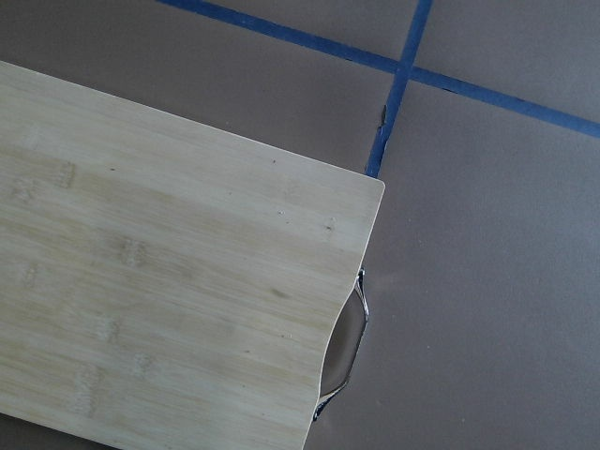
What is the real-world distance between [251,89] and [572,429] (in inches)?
14.05

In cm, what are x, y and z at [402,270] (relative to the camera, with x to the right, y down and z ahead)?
(7.7, 3.5, 32.7)

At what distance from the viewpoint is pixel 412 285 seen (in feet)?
1.075

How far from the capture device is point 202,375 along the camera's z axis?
12.39 inches

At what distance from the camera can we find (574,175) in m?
0.329

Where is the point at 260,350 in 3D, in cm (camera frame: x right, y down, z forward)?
(-3.0, 9.2, 31.5)

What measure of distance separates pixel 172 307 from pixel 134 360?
0.158 ft

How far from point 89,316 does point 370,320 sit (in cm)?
20.6

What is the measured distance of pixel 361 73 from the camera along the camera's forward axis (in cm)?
32.5

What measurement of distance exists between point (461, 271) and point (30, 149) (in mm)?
330

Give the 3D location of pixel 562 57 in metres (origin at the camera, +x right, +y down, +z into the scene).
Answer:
(0.198, -0.126, 0.327)

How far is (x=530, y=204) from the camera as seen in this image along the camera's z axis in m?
0.328

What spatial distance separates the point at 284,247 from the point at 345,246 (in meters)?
0.044

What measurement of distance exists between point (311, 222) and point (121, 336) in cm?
16.1

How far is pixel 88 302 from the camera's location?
314 millimetres

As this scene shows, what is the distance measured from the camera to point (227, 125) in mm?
323

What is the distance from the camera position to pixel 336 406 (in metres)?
0.327

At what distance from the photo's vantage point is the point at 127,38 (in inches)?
12.64
